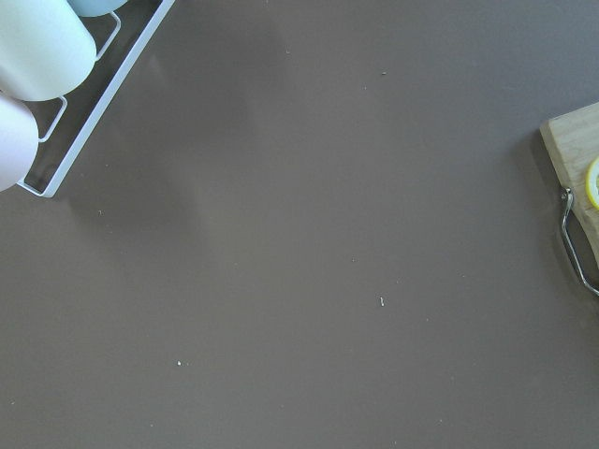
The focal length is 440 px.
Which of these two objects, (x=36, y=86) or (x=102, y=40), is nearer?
(x=36, y=86)

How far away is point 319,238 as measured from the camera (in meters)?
0.388

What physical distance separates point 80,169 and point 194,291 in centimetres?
15.0

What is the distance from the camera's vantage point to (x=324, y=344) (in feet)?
1.254

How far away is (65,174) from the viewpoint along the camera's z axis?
0.390m

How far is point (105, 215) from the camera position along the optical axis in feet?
1.275

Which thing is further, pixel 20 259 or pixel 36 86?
pixel 20 259

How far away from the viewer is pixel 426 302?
0.384 meters

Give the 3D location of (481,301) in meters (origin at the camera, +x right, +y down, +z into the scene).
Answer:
(0.160, 0.066, 0.385)

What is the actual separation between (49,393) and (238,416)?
167mm

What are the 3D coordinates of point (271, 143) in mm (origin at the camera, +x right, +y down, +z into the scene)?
(-25, -75, 393)

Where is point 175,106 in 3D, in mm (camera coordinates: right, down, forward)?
(-113, -110, 394)

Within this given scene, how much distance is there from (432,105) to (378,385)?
25.5 centimetres

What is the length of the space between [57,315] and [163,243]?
11.2 centimetres

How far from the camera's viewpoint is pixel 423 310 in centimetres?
38.4

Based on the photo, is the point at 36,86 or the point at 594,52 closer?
the point at 36,86

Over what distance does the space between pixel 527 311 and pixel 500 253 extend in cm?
5.6

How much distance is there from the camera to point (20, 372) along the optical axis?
1.248 ft

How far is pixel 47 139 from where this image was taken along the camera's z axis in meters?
0.390

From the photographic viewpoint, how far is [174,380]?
0.380m

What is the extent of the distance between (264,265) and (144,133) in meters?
0.161
